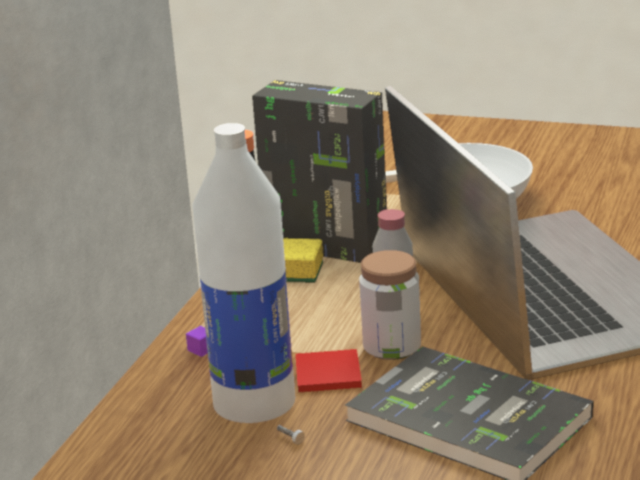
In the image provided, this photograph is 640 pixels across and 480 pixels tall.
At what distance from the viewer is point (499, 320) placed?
160.8 centimetres

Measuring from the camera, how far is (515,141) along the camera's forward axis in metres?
2.19

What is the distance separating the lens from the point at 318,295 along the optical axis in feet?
5.86

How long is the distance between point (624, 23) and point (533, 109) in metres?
0.94

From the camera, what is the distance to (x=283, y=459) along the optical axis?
4.834 ft

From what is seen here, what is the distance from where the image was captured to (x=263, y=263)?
1.47 metres

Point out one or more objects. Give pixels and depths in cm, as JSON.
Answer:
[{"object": "tile", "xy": [328, 370], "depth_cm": 160.6}, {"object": "bottle", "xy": [243, 284], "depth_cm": 146.8}]

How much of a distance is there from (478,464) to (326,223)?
1.653 ft

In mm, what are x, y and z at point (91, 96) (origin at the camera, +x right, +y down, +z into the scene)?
(-337, -212, 2179)

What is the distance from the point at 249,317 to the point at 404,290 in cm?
19.9

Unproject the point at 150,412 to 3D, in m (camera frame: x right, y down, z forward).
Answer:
(-0.180, 0.183, 1.568)

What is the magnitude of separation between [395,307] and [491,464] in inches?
9.53

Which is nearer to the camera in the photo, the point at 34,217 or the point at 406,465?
the point at 406,465

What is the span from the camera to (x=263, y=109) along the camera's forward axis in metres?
1.83

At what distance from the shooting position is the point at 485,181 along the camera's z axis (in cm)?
153.0

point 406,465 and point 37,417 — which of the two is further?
point 37,417

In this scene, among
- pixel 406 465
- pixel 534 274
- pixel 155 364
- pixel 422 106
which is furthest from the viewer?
pixel 422 106

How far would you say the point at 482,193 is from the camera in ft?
5.08
